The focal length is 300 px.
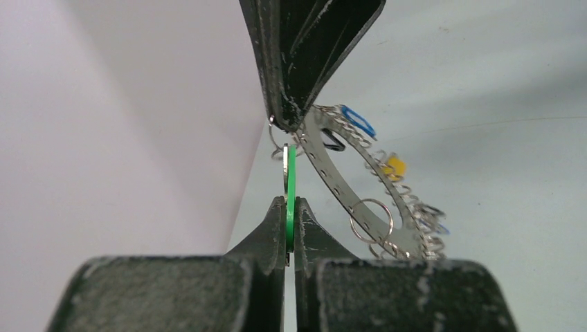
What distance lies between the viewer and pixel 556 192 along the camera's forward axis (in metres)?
0.300

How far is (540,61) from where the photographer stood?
34.9cm

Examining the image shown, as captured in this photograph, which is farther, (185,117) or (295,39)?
(185,117)

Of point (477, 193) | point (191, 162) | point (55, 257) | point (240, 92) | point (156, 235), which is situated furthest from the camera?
point (240, 92)

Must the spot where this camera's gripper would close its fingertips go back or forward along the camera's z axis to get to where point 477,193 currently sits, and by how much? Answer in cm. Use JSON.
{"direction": "forward", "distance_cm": 20.3}

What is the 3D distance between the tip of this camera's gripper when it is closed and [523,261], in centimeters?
28.9

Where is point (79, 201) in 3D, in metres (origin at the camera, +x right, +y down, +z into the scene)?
(-0.377, 0.062, 0.515)

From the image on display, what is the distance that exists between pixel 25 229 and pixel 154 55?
0.373 metres

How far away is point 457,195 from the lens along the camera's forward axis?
1.204 ft

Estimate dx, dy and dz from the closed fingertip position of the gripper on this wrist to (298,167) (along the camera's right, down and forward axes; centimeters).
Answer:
(0.8, -1.7, 45.6)

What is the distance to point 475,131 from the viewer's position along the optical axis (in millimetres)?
376

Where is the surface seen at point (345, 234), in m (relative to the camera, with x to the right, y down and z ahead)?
(0.078, 0.107, 0.470)

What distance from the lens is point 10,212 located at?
45.9cm

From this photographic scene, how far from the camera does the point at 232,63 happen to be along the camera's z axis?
2.296ft

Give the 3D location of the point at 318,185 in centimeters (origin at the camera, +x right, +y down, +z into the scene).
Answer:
(4.2, 3.4, 54.7)

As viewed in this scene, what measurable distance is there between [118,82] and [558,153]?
2.184ft

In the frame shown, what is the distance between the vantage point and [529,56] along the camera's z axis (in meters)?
0.360

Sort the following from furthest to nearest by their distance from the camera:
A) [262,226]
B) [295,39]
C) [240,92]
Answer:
[240,92] → [295,39] → [262,226]

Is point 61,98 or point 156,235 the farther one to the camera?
point 156,235

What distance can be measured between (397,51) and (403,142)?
6.97 inches

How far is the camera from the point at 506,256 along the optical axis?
31.1 cm

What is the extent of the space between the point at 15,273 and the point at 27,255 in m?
0.029

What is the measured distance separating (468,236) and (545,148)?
124mm

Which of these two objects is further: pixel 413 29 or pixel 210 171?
pixel 210 171

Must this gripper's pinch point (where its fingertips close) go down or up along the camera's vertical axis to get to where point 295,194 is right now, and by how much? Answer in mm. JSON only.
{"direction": "down", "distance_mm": 36}

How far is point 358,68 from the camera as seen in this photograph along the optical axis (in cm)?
57.1

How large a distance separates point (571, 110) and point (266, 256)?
391mm
